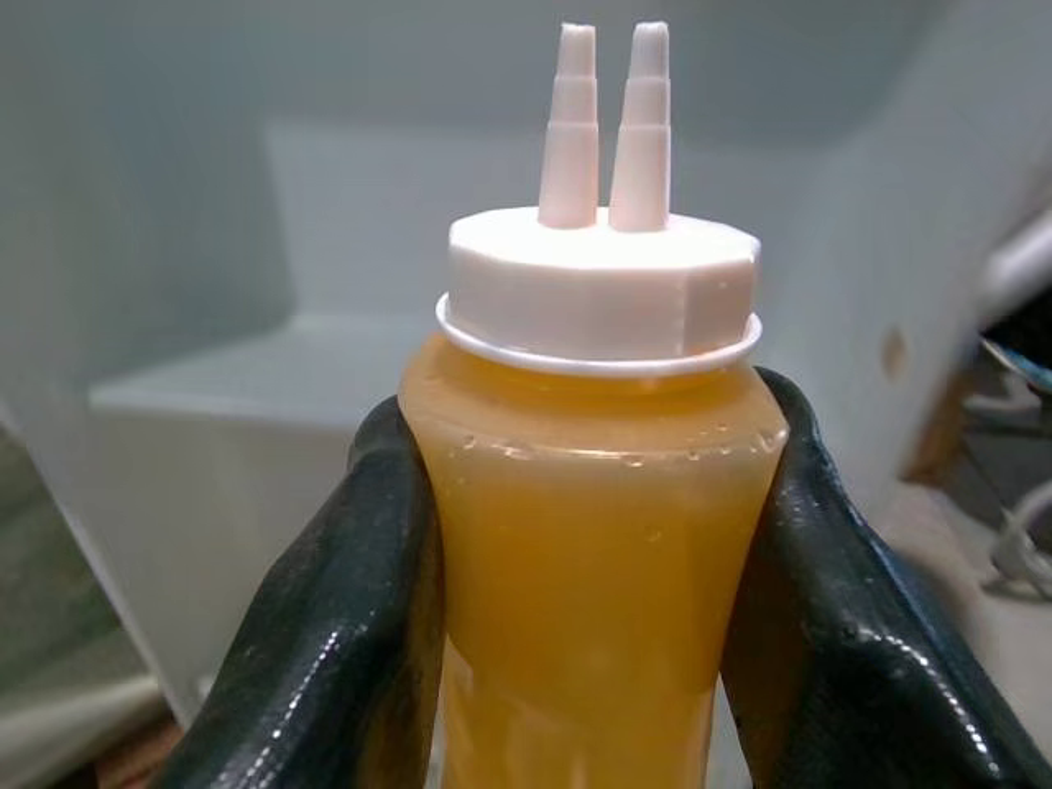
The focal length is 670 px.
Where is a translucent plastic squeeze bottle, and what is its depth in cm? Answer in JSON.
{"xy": [600, 434], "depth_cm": 6.1}
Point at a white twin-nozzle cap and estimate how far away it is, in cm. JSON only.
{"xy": [630, 288], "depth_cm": 6.0}
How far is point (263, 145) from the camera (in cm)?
27.4
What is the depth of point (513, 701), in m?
0.075
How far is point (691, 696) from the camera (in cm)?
7.5
